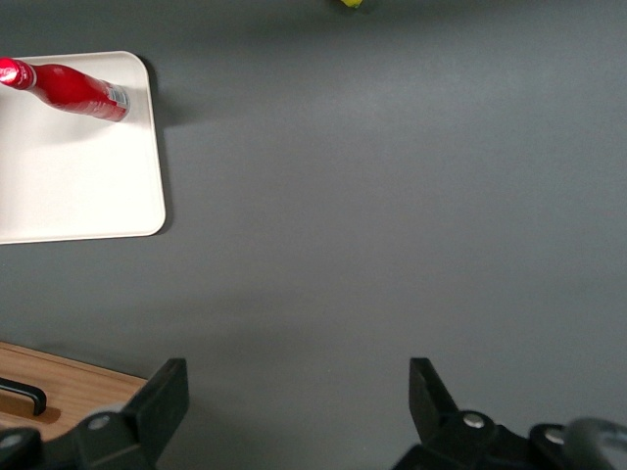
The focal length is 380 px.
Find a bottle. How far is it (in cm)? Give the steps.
Position in the image: (72, 92)
Endpoints: (56, 108), (70, 67)
Apparent size = √((70 − 56)² + (108 − 67)²) = 43 px
Real size ≈ 5.0 cm
Distance = focal length × real size / apparent size = 380 × 5.0 / 43 = 44.2 cm
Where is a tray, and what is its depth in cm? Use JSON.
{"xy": [81, 175], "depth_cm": 56.6}
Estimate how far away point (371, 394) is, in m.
0.622
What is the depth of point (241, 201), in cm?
57.4
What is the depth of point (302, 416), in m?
0.628
